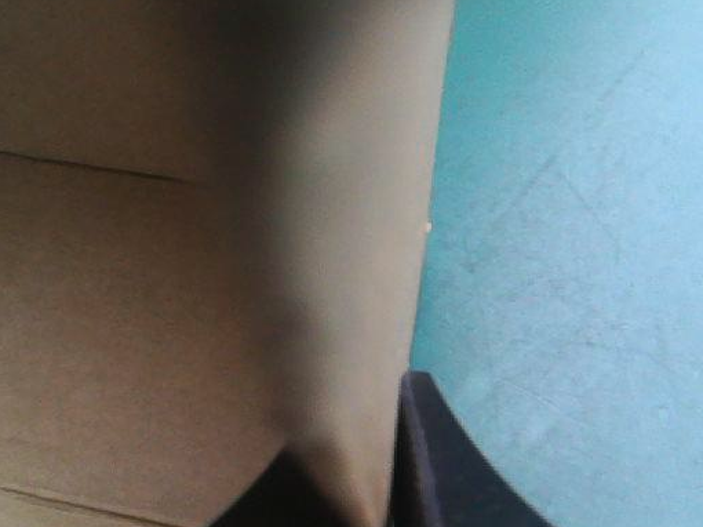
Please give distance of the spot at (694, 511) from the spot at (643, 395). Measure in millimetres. Close to 33 mm.
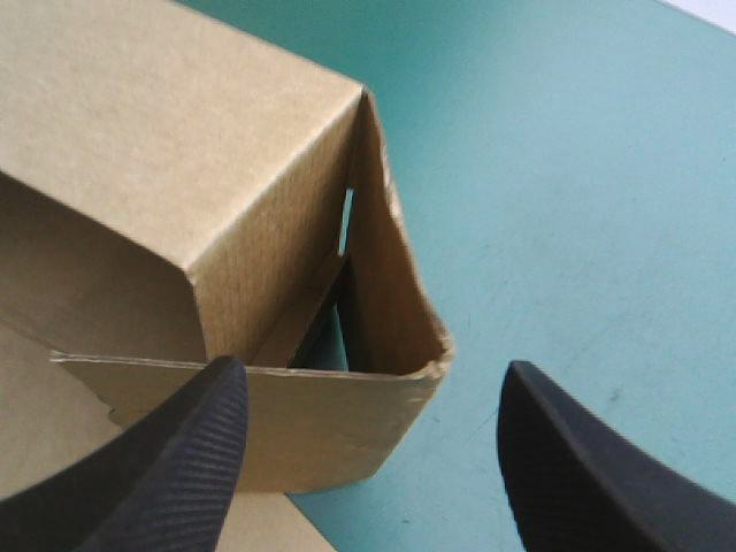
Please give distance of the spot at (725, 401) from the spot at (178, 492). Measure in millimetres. Close to 363 mm.
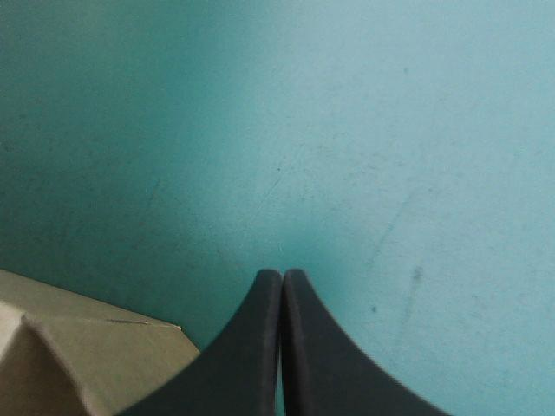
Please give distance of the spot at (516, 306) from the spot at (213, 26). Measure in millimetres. Close to 289 mm.
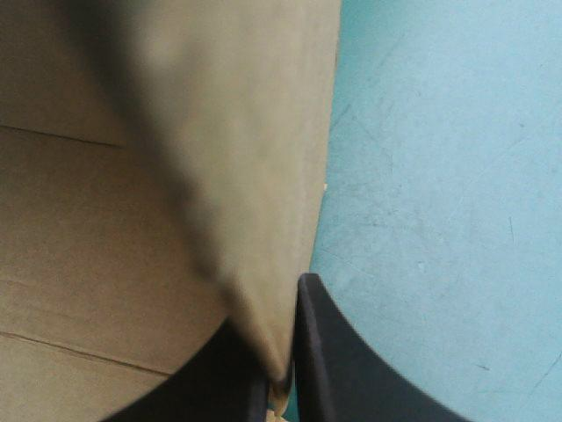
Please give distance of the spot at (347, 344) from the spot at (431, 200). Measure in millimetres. Close to 146 mm.
